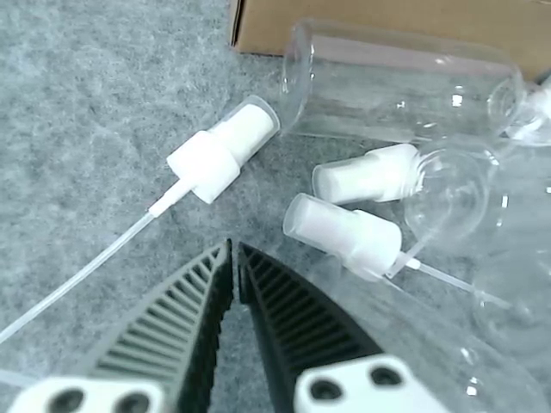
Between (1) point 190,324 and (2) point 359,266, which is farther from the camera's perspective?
(2) point 359,266

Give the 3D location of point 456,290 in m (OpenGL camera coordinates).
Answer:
(0.081, -0.037, -0.173)

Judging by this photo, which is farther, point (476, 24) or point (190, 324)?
point (476, 24)

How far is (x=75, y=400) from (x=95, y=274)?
0.083 m

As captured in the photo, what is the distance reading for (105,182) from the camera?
0.156 metres

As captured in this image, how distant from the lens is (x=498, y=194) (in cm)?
18.4

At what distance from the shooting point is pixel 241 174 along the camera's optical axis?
0.169 m

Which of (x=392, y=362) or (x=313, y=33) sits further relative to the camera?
(x=313, y=33)

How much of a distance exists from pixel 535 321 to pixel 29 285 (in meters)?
0.212

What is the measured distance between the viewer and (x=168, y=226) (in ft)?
0.514

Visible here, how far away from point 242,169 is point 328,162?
40 millimetres

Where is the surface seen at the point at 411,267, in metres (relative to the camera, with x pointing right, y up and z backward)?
(0.060, -0.026, -0.168)

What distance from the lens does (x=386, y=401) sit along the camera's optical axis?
7.0 cm

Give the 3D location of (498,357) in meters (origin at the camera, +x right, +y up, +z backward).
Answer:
(0.097, -0.065, -0.168)

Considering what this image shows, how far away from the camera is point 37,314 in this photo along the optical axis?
0.140 metres

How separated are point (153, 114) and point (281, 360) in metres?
0.123

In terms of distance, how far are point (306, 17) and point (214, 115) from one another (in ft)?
0.184

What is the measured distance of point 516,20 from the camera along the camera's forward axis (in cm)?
14.7

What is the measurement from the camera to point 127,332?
91 millimetres

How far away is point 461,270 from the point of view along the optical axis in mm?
175

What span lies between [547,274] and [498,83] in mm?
92
